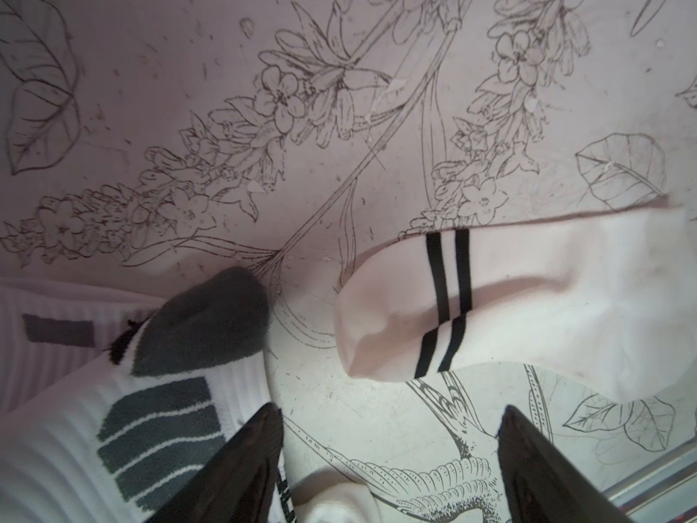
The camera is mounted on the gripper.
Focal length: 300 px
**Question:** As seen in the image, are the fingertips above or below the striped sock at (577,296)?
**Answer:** Below.

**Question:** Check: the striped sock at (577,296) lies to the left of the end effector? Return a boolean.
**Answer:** false

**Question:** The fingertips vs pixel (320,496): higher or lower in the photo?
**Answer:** Higher.

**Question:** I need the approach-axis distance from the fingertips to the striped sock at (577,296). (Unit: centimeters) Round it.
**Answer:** 6 cm forward.

